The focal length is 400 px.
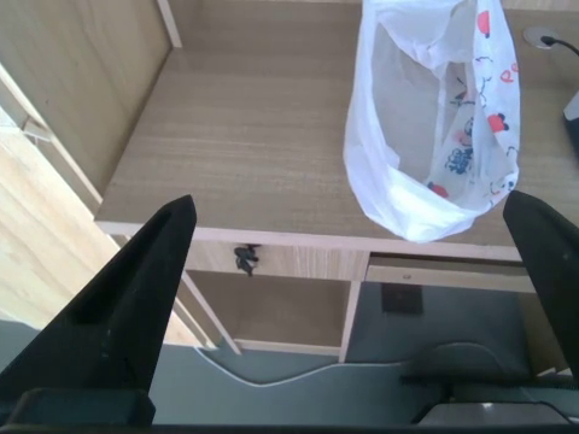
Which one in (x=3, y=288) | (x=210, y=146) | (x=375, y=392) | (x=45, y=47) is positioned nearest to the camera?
(x=45, y=47)

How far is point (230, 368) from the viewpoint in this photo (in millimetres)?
1077

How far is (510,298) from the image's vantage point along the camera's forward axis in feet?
3.741

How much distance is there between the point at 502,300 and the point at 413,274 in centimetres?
76.7

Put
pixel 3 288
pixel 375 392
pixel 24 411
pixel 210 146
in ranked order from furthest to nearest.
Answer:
1. pixel 375 392
2. pixel 3 288
3. pixel 210 146
4. pixel 24 411

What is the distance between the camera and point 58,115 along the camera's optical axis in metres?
0.436

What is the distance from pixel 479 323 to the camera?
1.100 m

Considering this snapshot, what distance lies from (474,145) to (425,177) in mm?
70

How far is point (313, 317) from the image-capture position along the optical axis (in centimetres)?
101.9

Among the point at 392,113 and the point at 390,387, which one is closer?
the point at 392,113

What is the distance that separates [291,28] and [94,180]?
0.405 meters

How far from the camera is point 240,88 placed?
0.595 m

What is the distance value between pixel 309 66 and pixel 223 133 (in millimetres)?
184

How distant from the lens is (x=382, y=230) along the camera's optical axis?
446 mm

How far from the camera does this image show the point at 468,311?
111.9 cm

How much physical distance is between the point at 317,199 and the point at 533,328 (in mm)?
901

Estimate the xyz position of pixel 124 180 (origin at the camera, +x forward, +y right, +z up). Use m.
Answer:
(0.505, -0.202, 0.045)

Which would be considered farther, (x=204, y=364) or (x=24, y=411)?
(x=204, y=364)

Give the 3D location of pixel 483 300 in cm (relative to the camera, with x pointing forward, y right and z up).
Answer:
(113.5, 56.1, -24.4)

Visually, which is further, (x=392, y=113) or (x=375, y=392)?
(x=375, y=392)

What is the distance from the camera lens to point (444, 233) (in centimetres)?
40.1

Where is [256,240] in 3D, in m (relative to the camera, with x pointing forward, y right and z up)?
(0.467, -0.038, -0.028)

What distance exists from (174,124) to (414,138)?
1.059ft
